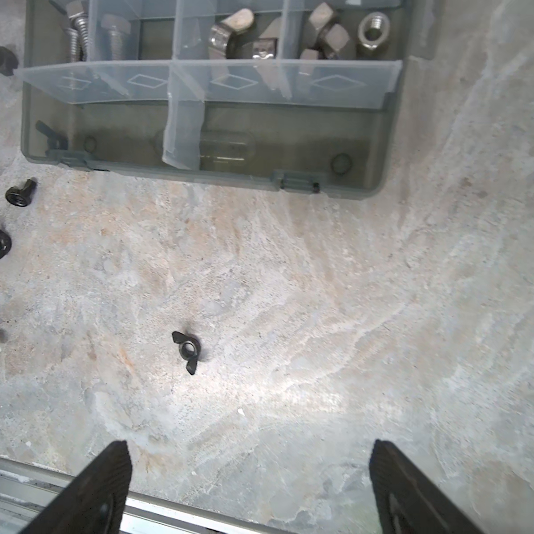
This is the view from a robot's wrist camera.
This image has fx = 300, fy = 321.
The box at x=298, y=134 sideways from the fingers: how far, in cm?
About 4.3 centimetres right.

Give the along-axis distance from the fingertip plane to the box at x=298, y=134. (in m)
About 0.206 metres.

